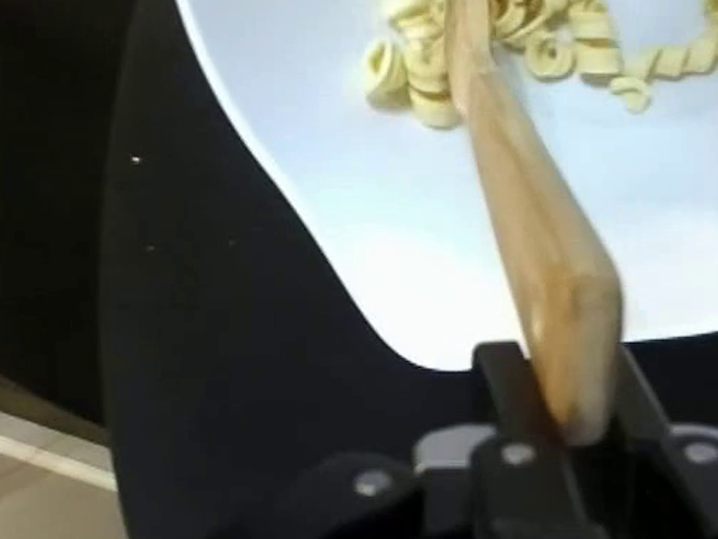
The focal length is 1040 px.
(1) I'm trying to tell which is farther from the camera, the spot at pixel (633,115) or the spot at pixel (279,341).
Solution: The spot at pixel (279,341)
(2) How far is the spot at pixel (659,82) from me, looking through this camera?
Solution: 409 millimetres
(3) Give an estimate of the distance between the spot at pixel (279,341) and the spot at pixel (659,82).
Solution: 213 millimetres
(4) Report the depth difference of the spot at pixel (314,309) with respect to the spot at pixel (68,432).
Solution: -921 millimetres
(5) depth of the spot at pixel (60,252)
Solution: 844 millimetres
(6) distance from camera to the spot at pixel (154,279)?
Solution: 521 millimetres
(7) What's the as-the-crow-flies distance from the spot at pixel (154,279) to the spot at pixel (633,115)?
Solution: 247 millimetres
